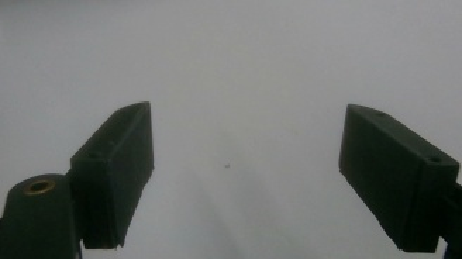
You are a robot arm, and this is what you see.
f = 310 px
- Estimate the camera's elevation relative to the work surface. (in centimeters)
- 18.6 cm
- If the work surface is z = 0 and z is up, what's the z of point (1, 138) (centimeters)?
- 0.0 cm
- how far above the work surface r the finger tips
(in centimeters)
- 9.5 cm
